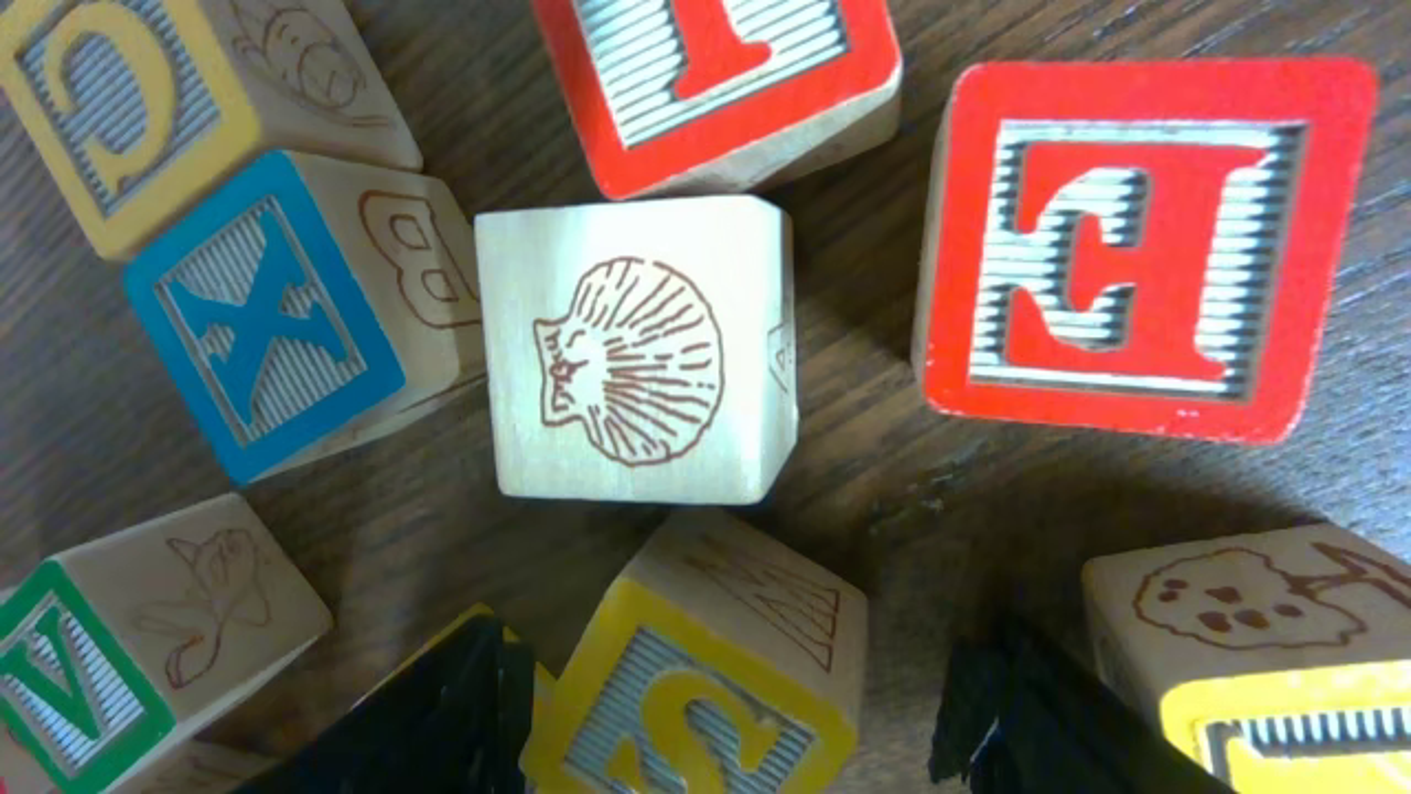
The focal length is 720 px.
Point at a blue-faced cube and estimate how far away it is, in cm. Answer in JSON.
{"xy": [305, 301], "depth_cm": 8.1}
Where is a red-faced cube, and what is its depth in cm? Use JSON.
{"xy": [1143, 186], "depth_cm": 5.9}
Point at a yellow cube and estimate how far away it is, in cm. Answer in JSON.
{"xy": [159, 87], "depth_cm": 8.1}
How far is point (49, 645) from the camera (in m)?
0.102
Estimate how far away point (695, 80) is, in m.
0.066
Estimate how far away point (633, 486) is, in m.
0.074
